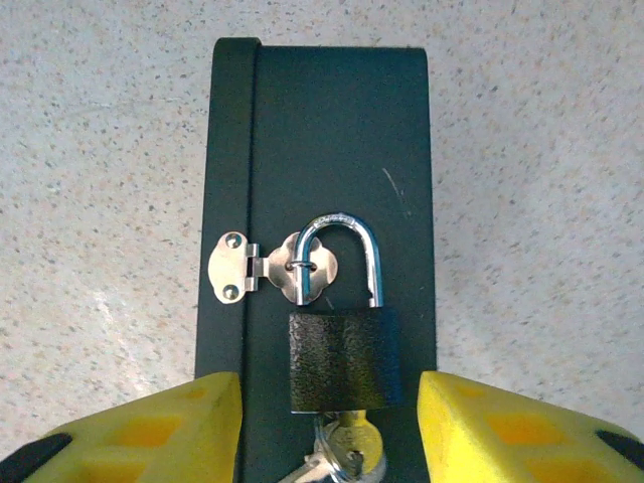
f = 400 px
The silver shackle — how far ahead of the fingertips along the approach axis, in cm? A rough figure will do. 4
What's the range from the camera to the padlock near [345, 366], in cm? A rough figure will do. 11
